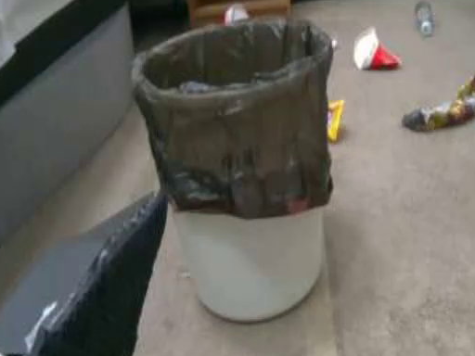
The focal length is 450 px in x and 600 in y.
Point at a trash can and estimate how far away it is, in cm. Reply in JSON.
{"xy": [232, 97], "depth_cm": 46.1}
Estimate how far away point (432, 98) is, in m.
1.103
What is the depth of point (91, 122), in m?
1.055
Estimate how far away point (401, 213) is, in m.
0.762
